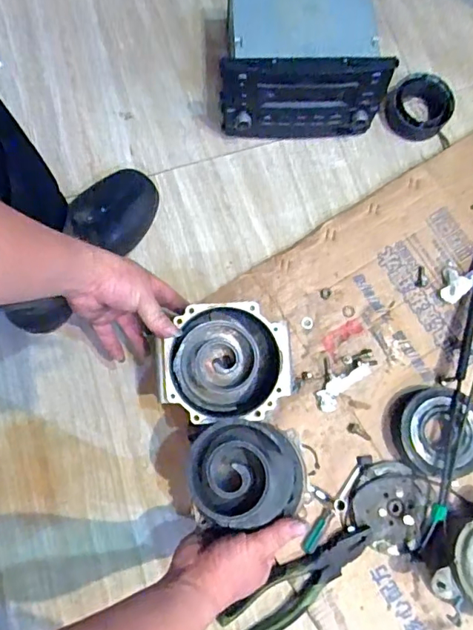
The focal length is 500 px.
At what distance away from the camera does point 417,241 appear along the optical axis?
0.675 m

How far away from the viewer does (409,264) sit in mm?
667

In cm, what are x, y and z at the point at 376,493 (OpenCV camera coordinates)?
(16.7, 21.3, 59.3)

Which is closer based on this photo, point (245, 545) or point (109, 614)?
point (109, 614)

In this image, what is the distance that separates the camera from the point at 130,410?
0.620m

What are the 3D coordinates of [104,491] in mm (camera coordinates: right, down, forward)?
(-160, 214, 603)

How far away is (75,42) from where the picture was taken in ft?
2.368

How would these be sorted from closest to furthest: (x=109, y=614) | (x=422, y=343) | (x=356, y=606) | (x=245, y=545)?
(x=109, y=614)
(x=245, y=545)
(x=356, y=606)
(x=422, y=343)

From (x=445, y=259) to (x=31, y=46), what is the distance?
65.2cm

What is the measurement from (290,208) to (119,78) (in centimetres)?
31.7

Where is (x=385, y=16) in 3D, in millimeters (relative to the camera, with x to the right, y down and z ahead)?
(237, -476, 793)

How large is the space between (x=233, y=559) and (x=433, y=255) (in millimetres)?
462

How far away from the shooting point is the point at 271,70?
1.987ft

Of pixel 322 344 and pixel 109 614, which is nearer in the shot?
pixel 109 614

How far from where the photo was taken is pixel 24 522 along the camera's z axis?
23.13 inches

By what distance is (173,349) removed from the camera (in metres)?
0.541

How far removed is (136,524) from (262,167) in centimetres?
50.0

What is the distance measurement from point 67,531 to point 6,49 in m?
0.658

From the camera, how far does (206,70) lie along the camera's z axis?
0.740 meters

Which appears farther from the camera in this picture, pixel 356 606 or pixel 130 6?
pixel 130 6

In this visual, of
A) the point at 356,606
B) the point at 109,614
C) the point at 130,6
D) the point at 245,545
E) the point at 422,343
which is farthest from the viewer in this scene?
the point at 130,6

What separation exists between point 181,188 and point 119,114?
14.1 centimetres

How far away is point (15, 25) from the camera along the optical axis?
2.295 feet
